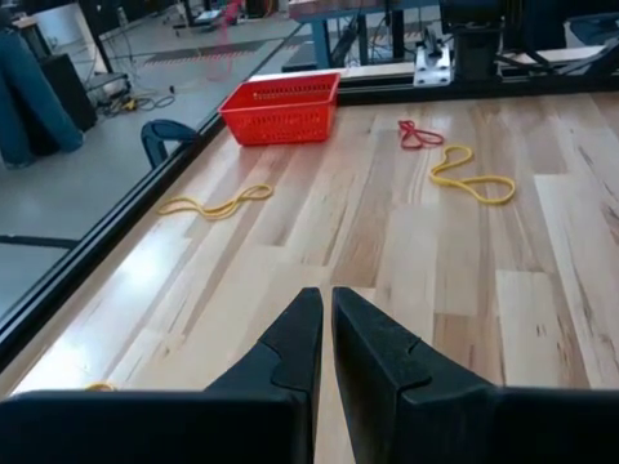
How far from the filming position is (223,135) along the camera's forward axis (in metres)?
0.62

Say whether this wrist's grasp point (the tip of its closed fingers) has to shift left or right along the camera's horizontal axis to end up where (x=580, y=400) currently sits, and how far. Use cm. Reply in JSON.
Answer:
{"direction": "right", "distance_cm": 1.8}

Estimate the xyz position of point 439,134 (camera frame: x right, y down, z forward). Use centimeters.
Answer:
(15.8, -11.9, 51.8)

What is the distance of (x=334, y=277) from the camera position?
0.35 m

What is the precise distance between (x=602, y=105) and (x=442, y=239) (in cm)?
32.5

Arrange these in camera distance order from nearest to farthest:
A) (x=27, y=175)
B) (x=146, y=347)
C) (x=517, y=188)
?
(x=146, y=347), (x=517, y=188), (x=27, y=175)

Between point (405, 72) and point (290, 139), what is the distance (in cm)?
24.5

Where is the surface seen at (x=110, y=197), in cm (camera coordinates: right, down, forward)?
(-116.5, -19.9, 238.5)

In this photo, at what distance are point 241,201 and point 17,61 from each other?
10.277 ft

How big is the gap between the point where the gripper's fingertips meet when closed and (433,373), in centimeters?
4.8

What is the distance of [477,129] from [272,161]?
25.4cm

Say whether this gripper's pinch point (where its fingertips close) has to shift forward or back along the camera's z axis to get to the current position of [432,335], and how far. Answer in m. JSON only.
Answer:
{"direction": "forward", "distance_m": 0.177}

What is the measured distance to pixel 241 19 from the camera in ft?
19.45

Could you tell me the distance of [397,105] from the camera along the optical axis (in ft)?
2.00

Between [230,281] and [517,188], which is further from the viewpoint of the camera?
[517,188]

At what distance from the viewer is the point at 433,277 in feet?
1.08

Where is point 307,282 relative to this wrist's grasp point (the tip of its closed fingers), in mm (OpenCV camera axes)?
(-7, 22, 236)

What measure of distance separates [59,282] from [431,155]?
0.41 metres

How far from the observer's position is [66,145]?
3.08 m

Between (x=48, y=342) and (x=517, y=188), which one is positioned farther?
(x=517, y=188)

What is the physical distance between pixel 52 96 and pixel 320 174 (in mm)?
3215

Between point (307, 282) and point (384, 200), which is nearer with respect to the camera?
point (307, 282)

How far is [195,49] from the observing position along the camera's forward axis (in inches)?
199.75

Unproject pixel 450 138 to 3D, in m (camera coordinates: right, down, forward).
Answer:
(0.168, -0.111, 0.506)

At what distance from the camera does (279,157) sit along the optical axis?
0.53 m

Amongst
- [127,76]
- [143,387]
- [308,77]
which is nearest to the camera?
[143,387]

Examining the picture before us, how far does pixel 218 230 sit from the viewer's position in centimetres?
42.5
